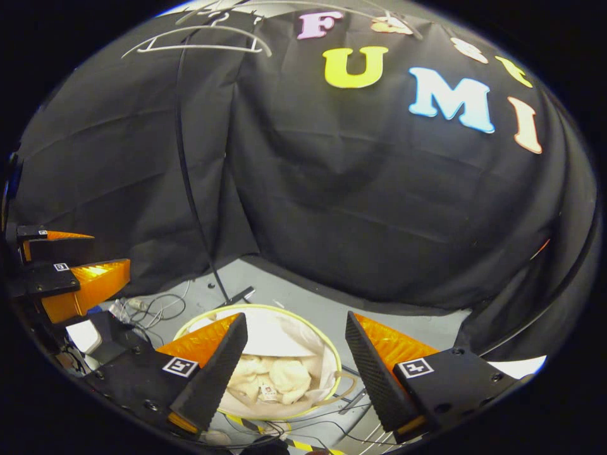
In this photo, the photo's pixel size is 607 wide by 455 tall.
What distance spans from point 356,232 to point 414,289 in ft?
1.369

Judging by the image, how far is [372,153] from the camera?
66.4 centimetres

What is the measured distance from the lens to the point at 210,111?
2.468ft

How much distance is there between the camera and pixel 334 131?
0.689 metres

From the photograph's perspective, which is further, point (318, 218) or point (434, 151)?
point (318, 218)

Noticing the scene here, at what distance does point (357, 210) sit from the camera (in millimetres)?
770

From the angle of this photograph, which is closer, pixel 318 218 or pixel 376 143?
pixel 376 143

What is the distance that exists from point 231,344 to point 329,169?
0.749 metres

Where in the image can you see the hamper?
(329,354)

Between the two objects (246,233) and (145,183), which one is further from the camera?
(246,233)

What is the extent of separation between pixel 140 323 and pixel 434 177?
5.023 ft

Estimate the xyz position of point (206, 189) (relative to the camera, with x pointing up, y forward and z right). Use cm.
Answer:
(22.2, 92.3, -48.9)

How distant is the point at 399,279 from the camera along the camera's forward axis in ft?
2.611

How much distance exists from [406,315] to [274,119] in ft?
3.964

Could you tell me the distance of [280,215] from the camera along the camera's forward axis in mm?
940

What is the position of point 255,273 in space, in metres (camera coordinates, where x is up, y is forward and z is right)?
(-0.299, 1.096, -0.271)

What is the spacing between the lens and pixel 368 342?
0.099 m

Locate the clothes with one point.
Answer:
[272, 376]

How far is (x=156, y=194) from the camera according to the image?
73.9 centimetres
